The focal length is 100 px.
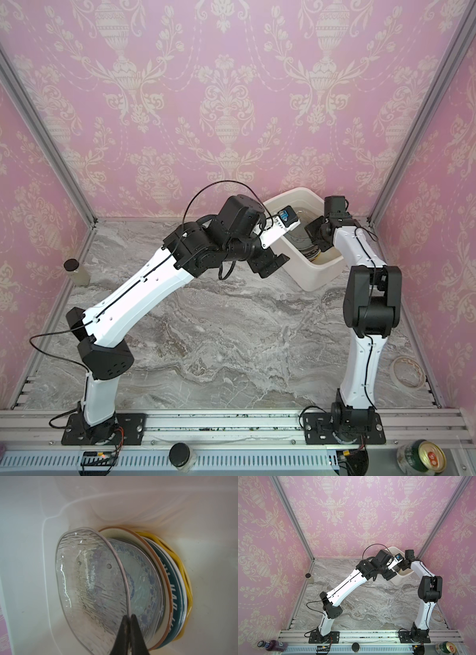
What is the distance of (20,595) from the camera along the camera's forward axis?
6.64 inches

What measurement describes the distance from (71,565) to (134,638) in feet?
0.440

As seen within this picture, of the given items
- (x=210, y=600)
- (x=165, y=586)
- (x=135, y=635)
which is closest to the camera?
(x=135, y=635)

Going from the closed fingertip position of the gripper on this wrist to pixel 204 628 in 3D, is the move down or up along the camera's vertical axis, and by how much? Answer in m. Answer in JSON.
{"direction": "down", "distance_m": 0.043}

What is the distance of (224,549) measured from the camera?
117 millimetres

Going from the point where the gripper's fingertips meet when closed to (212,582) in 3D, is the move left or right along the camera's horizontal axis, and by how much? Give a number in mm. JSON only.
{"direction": "right", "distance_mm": 123}

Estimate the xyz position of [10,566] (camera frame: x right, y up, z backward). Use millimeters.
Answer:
(-147, 0, -152)

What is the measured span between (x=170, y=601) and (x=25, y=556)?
0.674ft

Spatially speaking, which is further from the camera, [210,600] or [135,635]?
[210,600]

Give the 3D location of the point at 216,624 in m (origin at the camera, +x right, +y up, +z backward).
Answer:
(0.142, -0.081, -0.133)

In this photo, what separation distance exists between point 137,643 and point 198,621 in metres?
0.146

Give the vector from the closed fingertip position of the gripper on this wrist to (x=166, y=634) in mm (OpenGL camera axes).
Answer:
(50, -32, -26)

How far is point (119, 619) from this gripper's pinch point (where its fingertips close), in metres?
0.028

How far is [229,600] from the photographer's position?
120 millimetres

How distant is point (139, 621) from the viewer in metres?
0.143

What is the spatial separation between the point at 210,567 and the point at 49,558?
24.8cm

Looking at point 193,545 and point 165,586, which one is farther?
point 193,545

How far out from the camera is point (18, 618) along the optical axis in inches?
6.82

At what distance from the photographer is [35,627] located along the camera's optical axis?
0.621 feet

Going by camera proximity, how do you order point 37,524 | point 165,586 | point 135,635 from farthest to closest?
point 37,524 → point 165,586 → point 135,635

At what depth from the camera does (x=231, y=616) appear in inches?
4.78

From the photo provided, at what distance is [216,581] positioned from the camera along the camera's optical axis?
0.415ft

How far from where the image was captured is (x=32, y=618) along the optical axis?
0.185 m

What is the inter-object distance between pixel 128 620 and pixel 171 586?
2.63 inches

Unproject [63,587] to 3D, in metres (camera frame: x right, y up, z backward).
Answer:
(-0.090, -0.033, -0.175)

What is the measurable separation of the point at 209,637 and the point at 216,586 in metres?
0.076
